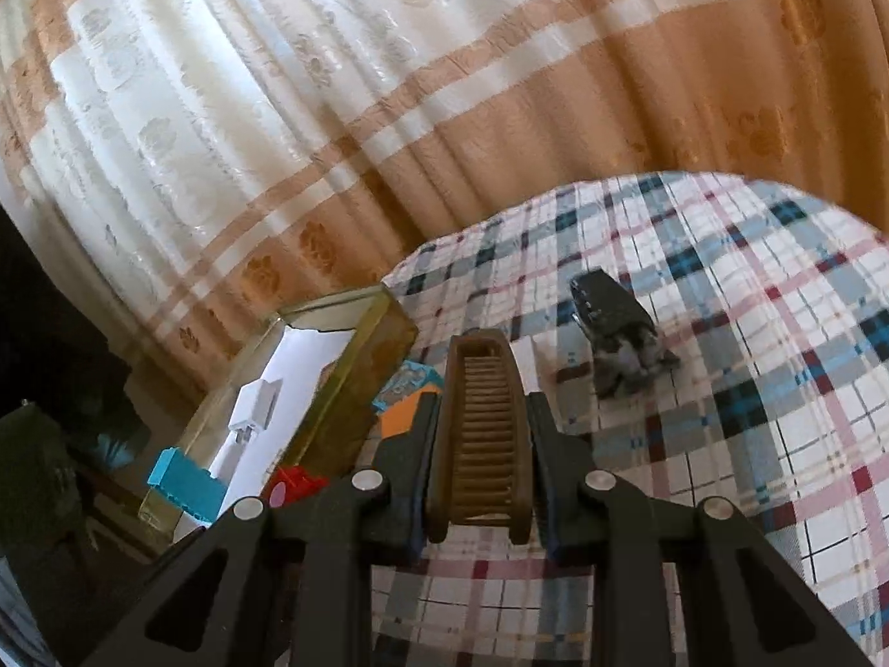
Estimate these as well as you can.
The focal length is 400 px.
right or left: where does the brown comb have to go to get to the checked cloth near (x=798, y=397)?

right

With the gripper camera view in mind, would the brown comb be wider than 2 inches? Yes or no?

no

